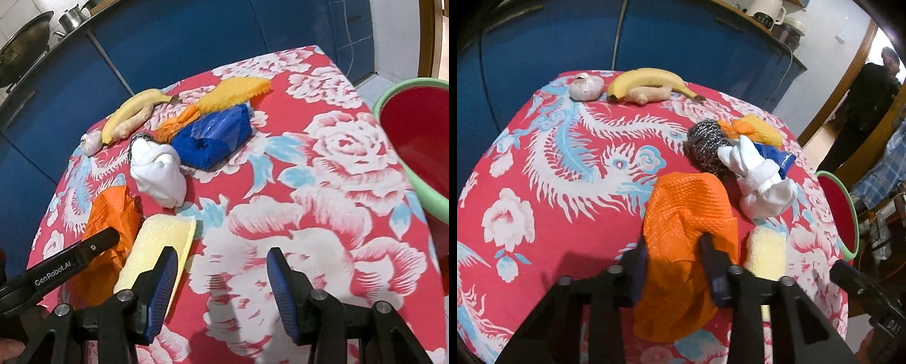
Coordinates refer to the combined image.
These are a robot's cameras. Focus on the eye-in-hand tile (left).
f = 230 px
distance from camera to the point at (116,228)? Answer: About 20.0 cm
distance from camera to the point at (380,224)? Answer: About 13.6 cm
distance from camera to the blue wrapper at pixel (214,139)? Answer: About 21.3 cm
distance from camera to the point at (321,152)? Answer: About 19.3 cm
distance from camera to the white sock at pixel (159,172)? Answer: About 17.7 cm
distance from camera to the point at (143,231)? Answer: About 18.9 cm
